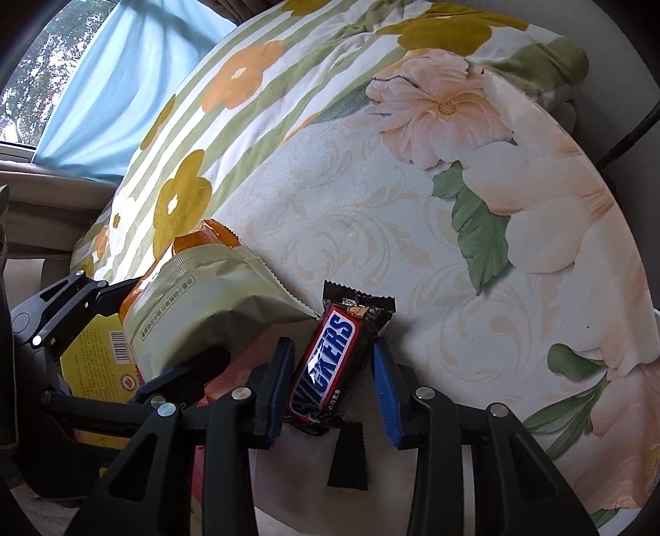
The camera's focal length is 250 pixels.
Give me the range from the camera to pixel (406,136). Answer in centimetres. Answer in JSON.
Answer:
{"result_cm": 13.1}
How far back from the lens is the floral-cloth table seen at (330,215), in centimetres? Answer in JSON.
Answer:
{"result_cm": 15.1}
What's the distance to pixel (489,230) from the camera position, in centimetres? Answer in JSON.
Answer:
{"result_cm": 11.0}
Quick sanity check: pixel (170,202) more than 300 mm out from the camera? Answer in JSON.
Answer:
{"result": true}
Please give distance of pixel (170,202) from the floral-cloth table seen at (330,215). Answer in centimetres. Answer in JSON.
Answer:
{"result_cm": 62.1}
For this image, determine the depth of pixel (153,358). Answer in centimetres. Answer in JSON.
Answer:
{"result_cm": 9.4}
